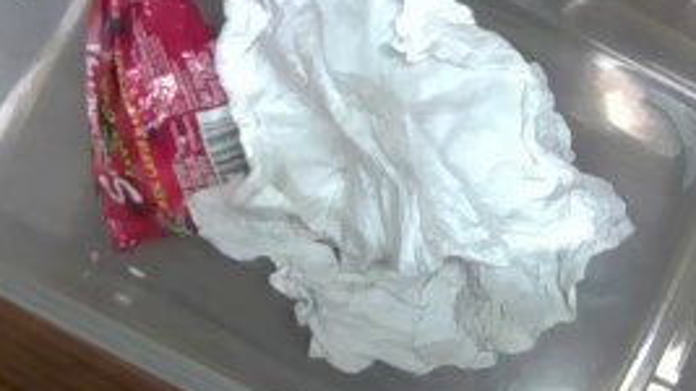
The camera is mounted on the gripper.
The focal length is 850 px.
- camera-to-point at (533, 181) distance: 29.6 cm.
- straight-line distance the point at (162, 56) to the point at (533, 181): 13.9 cm.
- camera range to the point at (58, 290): 32.2 cm.
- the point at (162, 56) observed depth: 31.5 cm.
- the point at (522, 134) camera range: 30.1 cm.
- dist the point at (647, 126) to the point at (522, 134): 5.9 cm.
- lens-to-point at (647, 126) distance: 32.4 cm.
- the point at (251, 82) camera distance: 31.0 cm.
